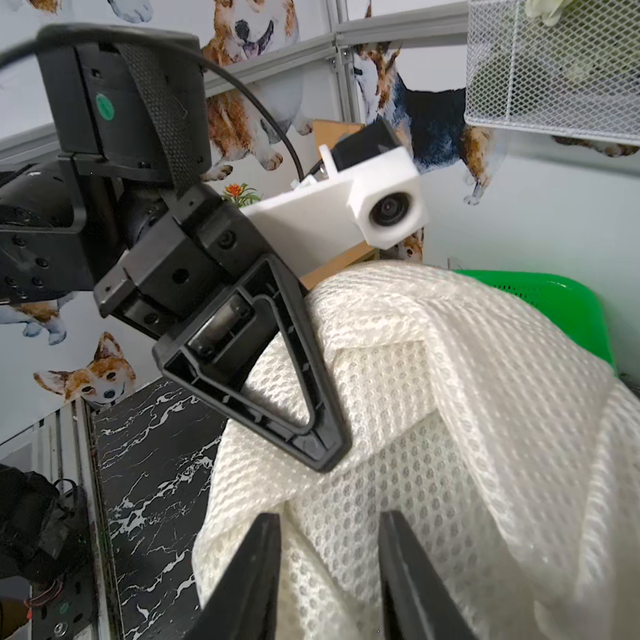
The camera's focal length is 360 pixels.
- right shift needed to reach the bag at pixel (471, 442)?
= yes
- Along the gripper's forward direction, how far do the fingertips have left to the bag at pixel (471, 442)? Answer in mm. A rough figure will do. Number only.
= 16
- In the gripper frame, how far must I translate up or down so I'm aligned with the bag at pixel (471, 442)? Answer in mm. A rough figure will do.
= 13 up
